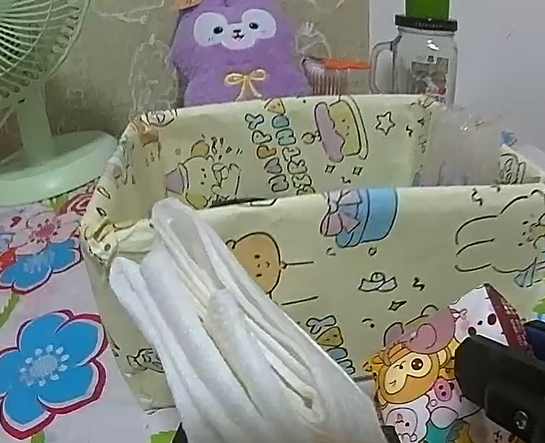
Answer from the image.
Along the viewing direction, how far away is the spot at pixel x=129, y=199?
22 cm

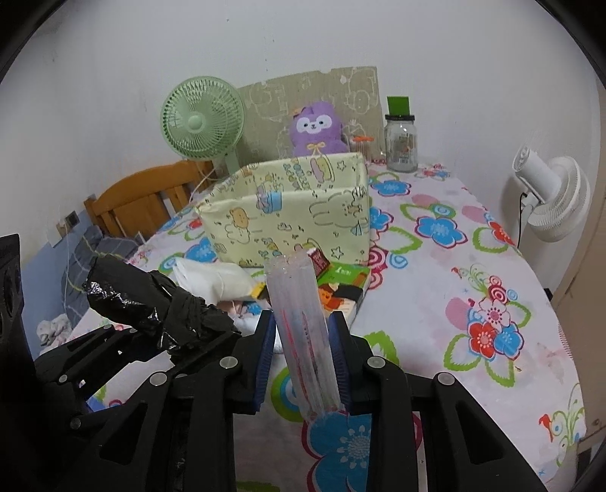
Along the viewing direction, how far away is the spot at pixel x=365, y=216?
22 cm

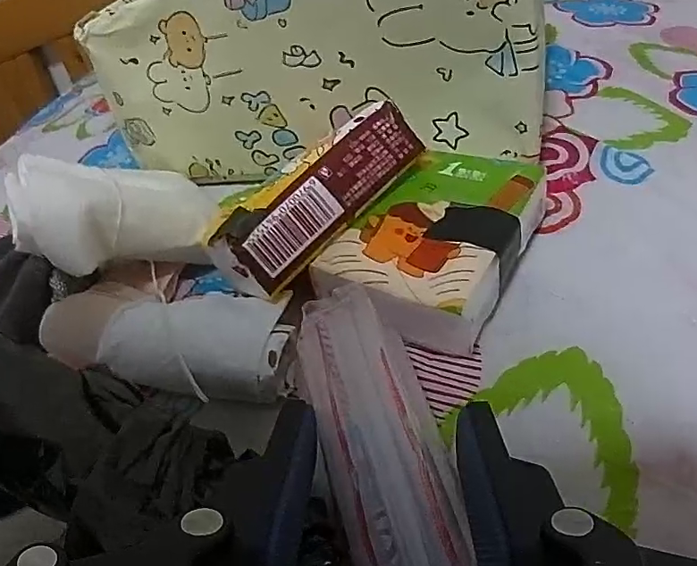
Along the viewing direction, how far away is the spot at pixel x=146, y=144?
25 cm

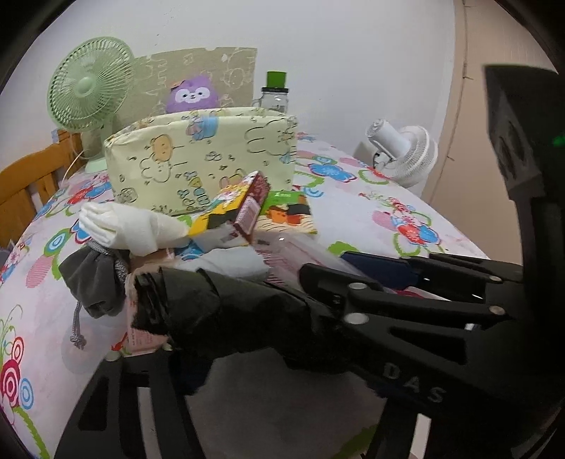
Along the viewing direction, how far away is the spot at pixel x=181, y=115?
25 cm

